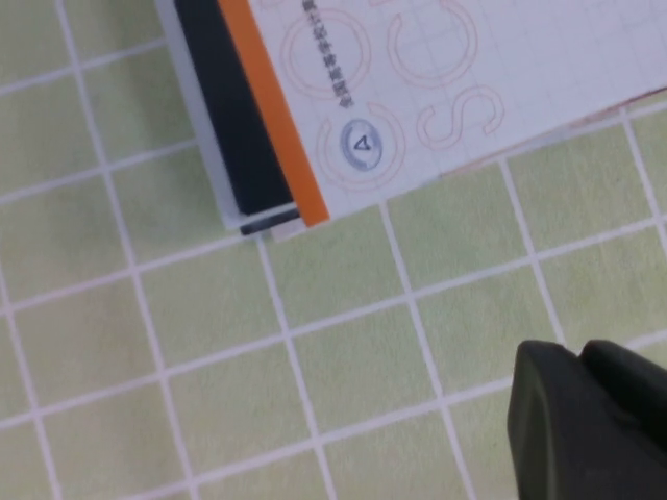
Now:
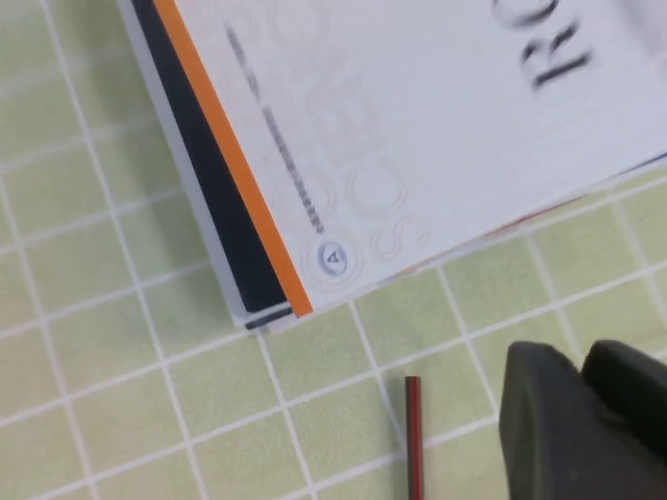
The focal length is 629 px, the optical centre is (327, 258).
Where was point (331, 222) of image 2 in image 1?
[363, 91]
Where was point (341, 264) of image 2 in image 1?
[373, 153]
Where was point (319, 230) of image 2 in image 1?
[345, 103]
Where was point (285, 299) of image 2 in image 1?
[291, 199]
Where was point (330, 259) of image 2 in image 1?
[359, 146]
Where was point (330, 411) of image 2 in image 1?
[347, 344]
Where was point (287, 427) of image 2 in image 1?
[290, 360]
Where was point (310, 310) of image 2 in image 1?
[324, 217]
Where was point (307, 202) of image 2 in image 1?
[330, 60]
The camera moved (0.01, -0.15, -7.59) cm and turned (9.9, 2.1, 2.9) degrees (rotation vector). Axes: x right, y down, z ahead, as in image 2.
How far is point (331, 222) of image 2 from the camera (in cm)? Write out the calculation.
Same point in image 1: (363, 91)
Lens distortion: small
Corrected for the turn = (363, 91) rotated by (-9.9, -2.1, -2.9) degrees = (334, 202)
Parallax in y = 202 − 222 = -20 px
Pixels from centre = 202 − 258 = -56 px
Depth = (focal length × move down − pixels from centre × move ahead) ÷ parallax = (629 × (-0.15) − (-56) × (-7.59)) ÷ (-20) = (-94.35 − 425.04) ÷ (-20) = -519.39 ÷ (-20) = 26.0 cm
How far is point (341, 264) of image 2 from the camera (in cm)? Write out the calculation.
Same point in image 1: (373, 153)
Lens distortion: small
Corrected for the turn = (373, 153) rotated by (-9.9, -2.1, -2.9) degrees = (347, 261)
Parallax in x = 347 − 341 = 6 px, too small to triangulate
Depth by eye ≈ 25.5 cm
